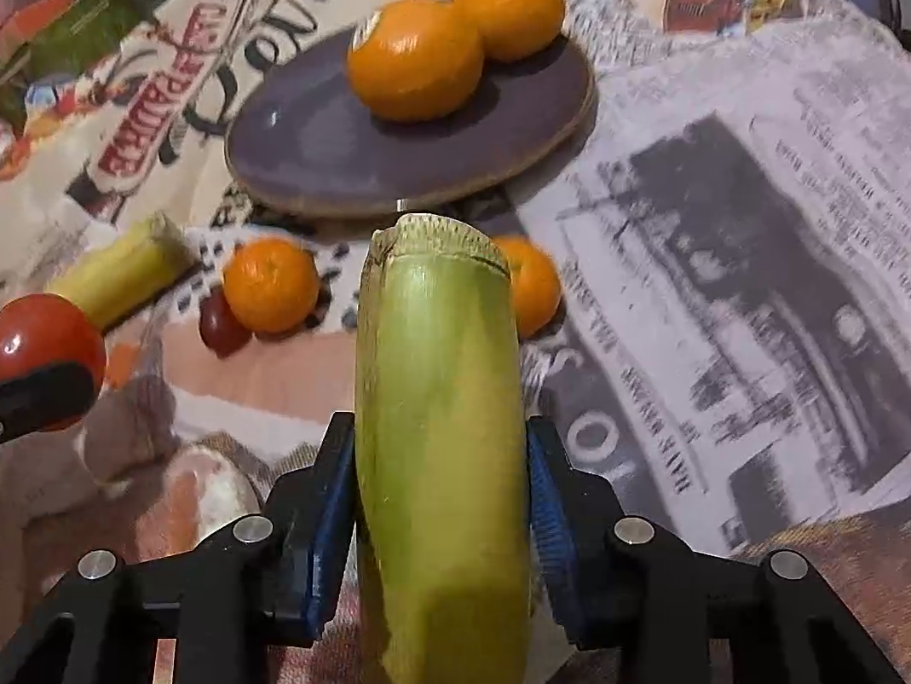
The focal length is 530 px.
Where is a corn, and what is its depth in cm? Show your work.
Location: (441, 402)
Opposite edges: (358, 488), (525, 484)
Span in pixels = √((525 - 358)² + (488 - 484)²) = 167 px
True span ≈ 3.2 cm
Depth = focal length · true span / span in pixels = 530 · 3.2 / 167 = 10.2 cm
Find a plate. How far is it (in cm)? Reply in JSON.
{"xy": [303, 144], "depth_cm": 26.1}
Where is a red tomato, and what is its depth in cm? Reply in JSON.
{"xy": [37, 328], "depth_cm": 13.5}
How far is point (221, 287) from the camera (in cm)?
20.4
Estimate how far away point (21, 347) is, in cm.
13.0
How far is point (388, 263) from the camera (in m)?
0.108
